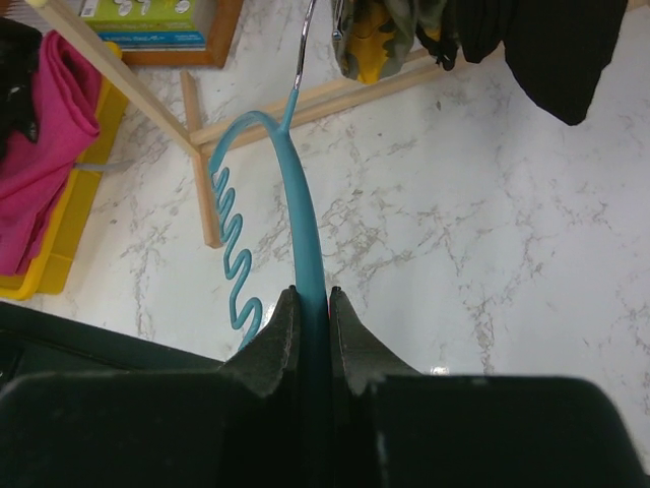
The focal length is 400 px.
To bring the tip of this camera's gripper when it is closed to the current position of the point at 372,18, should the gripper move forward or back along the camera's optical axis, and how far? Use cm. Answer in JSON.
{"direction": "forward", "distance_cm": 14.2}

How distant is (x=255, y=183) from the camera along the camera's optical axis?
516mm

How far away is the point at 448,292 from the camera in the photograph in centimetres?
42.8

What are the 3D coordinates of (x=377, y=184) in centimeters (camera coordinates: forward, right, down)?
(48.0, 6.5, -7.3)

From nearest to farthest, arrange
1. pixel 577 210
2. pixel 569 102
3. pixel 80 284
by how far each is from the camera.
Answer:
1. pixel 569 102
2. pixel 577 210
3. pixel 80 284

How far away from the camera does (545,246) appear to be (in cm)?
42.0

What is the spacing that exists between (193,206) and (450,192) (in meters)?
0.327

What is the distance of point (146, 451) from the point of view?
3.0cm

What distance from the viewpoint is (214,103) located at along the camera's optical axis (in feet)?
1.862

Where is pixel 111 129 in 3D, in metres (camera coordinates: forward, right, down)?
(0.575, -0.310, -0.168)

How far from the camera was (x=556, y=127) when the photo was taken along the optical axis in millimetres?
454

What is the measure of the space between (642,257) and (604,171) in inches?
3.93

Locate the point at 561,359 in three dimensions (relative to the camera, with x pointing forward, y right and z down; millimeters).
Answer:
(388, 235, 113)

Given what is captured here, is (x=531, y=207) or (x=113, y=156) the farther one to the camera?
(x=113, y=156)

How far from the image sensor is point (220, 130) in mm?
494

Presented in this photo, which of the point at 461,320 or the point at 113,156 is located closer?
the point at 461,320

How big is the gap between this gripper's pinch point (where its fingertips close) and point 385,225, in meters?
0.326

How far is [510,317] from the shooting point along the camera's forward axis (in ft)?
1.339

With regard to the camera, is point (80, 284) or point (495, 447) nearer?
point (495, 447)

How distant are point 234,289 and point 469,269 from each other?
10.65 inches

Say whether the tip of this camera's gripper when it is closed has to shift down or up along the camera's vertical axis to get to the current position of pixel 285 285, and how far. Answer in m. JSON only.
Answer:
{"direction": "down", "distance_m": 0.027}

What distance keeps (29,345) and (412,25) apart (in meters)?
0.585

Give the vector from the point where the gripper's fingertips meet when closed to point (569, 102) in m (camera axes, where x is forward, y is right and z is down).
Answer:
(0.108, 0.163, -0.114)

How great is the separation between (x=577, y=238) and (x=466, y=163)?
0.143m

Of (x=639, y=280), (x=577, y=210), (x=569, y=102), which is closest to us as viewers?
(x=569, y=102)

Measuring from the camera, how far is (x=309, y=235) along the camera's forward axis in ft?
0.495

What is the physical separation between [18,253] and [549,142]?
62.8 cm
